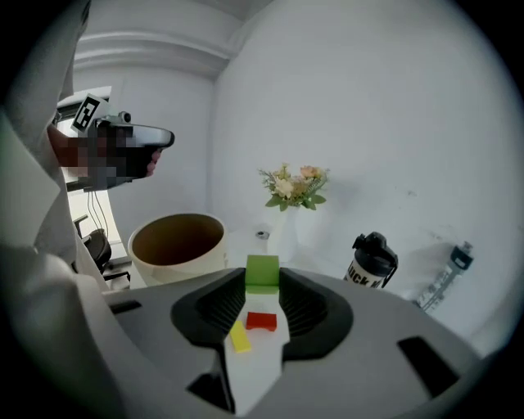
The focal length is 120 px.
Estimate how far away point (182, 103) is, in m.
0.881
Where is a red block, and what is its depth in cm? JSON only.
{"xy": [257, 321], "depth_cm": 19.1}
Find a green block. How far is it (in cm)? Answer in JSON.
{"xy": [263, 269], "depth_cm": 10.8}
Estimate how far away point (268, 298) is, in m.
0.272
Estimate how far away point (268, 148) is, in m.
0.559
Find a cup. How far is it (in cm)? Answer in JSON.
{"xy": [175, 248], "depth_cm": 24.6}
